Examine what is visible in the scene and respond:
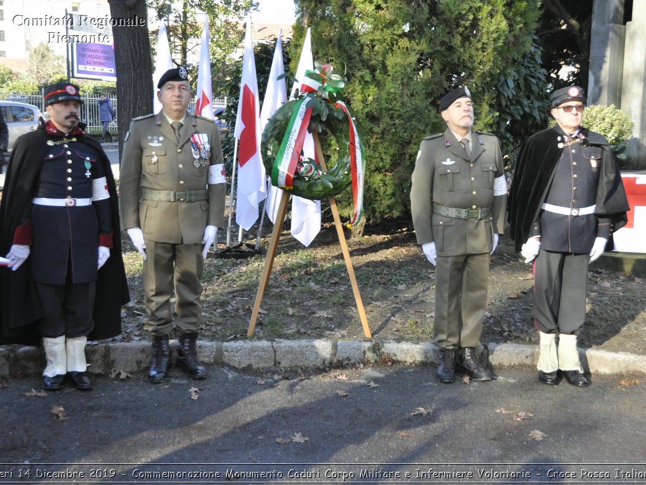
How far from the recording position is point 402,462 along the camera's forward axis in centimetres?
384

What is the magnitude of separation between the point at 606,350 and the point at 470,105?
230 centimetres

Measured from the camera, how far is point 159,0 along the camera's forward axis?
21.3 m

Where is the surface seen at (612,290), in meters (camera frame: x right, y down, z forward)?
(3.04, 0.50, 7.16)

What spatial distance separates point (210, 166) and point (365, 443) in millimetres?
2375

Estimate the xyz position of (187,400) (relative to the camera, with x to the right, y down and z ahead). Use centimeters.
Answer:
(-93, 109, 470)

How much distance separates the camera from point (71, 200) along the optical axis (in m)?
4.75

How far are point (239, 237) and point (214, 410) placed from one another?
442cm

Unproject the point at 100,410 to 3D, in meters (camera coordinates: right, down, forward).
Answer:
(-1.47, 1.11, 4.48)

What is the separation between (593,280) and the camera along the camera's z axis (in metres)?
7.56

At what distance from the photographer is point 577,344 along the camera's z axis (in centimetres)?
576

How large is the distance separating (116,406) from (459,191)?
2.88 m

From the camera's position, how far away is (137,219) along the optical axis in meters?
5.01

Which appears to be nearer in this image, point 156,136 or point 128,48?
point 156,136

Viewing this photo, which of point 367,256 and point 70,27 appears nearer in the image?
point 367,256

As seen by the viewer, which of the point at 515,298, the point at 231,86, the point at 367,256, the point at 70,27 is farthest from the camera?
the point at 70,27

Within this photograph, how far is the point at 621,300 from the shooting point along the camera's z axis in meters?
6.78

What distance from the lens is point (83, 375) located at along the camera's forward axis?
485cm

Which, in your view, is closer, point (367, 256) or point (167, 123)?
point (167, 123)

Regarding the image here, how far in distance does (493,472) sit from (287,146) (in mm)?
2928

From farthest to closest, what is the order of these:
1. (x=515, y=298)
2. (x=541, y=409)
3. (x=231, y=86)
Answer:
(x=231, y=86)
(x=515, y=298)
(x=541, y=409)

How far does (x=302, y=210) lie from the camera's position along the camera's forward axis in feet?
23.0

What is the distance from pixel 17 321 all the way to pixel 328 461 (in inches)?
94.9
